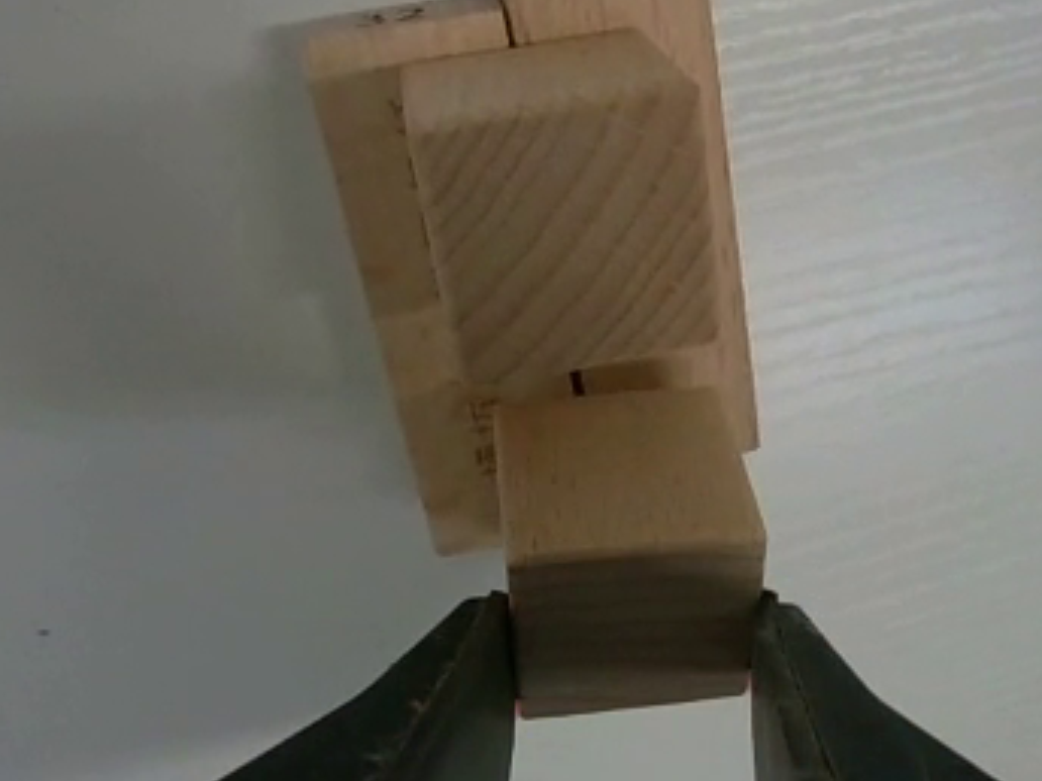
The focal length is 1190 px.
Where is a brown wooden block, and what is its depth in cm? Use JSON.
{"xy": [555, 152], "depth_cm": 12.0}
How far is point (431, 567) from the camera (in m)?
0.191
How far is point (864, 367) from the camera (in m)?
0.190
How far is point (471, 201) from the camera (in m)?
0.120
